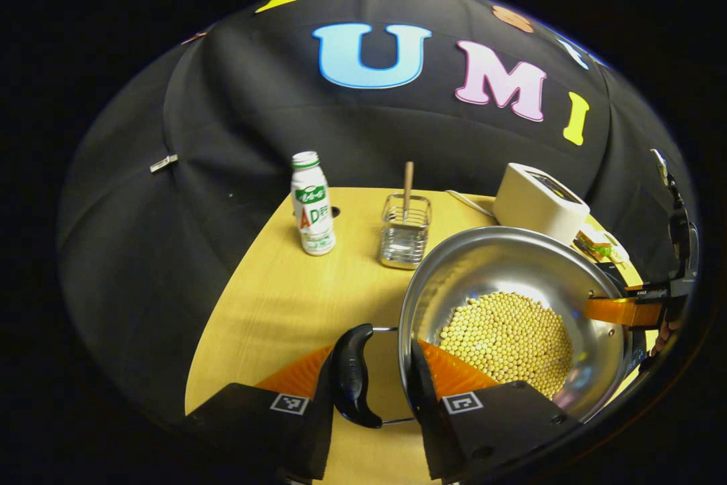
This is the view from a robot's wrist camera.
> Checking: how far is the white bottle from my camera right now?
roughly 12.1 in
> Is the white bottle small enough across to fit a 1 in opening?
nope
